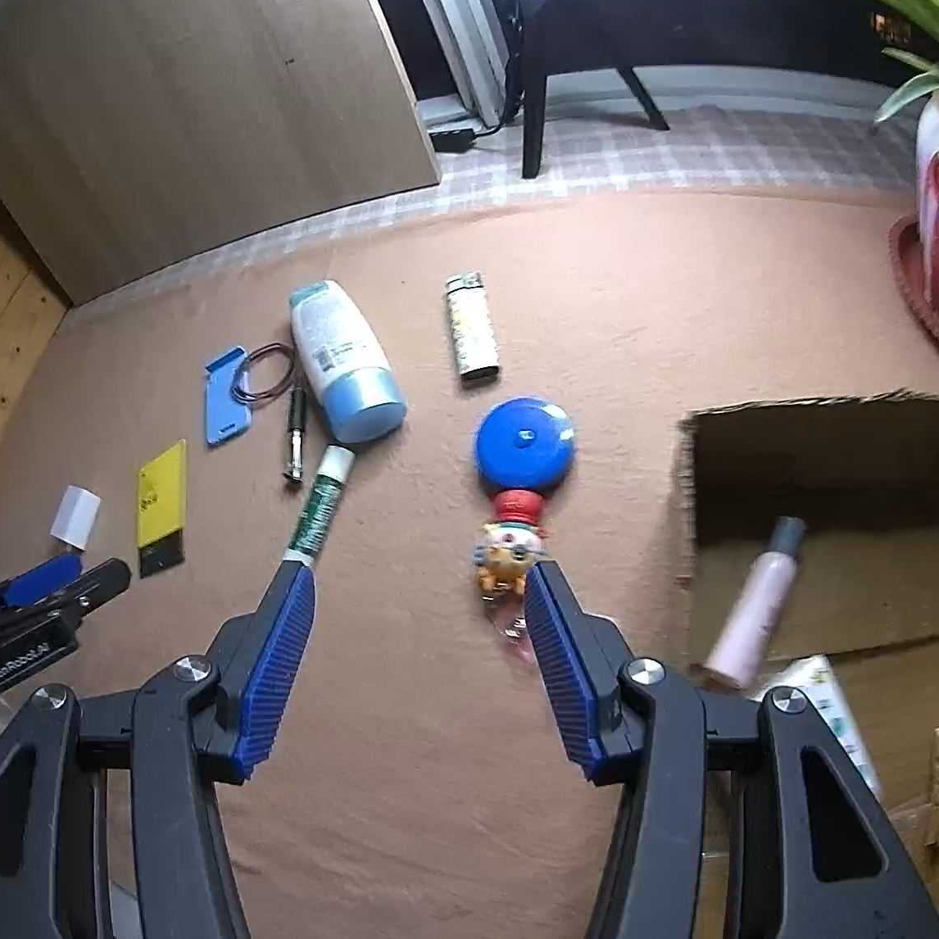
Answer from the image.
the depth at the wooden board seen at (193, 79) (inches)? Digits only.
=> 13.1
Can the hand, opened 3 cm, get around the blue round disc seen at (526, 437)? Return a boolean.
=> False
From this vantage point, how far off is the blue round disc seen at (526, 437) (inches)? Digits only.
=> 9.5
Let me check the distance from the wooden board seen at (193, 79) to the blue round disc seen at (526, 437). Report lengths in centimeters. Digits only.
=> 41.9
